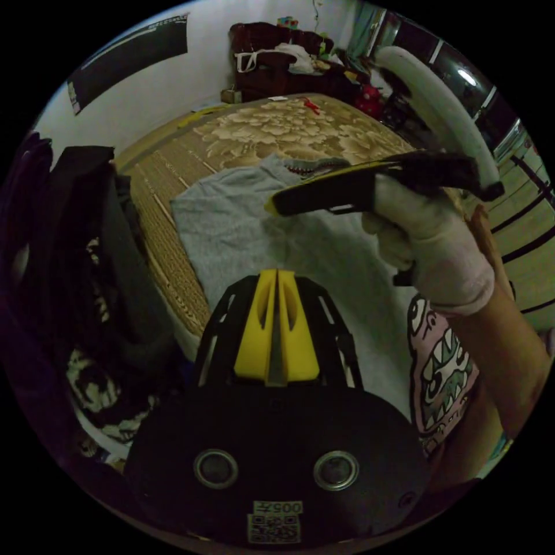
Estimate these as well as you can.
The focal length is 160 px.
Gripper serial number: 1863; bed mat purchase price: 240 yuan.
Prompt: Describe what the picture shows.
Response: A fisheye view shows a black and yellow gripper over a gray garment spread on a bed with a patterned mat, with a gloved hand holding another black and yellow gripper and dark clothes piled on the left.

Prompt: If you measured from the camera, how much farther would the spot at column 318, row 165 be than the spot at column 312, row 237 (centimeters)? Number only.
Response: 4.3

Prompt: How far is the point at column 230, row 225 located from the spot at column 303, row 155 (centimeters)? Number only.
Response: 28.3

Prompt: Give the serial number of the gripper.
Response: The serial number is 1863.

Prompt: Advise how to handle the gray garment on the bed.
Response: Grip it gently by the edge and lift slowly so the fabric doesn't bunch up or snag.

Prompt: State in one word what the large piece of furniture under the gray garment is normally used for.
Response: Sleeping

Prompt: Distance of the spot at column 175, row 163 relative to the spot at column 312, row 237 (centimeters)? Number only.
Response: 42.0

